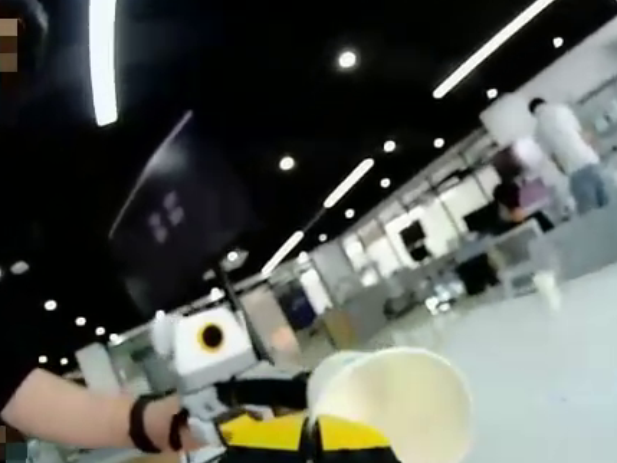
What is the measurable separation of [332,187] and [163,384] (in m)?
4.86

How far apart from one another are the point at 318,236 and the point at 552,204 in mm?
4316

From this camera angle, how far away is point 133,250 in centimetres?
82.4

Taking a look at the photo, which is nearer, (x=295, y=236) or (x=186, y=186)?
(x=186, y=186)

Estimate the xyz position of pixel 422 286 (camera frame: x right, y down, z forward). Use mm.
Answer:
(2031, 941, 5126)

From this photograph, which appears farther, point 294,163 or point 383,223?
point 383,223

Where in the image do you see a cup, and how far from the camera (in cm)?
(396, 410), 13.1 cm

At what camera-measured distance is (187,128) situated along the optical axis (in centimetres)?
64.5

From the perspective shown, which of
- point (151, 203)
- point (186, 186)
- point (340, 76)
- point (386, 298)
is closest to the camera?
point (186, 186)

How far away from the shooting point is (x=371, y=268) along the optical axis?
5546mm

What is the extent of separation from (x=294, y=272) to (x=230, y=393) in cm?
566.2

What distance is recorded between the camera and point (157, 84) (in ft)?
6.15

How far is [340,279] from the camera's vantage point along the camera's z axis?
567.3 cm

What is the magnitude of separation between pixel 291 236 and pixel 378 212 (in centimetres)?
175.3

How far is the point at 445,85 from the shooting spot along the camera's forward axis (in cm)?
304.6

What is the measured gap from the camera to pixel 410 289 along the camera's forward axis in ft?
17.09

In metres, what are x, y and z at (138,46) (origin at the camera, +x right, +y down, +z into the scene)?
(-1.080, -1.271, 1.511)

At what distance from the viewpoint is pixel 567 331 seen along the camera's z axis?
0.47 meters
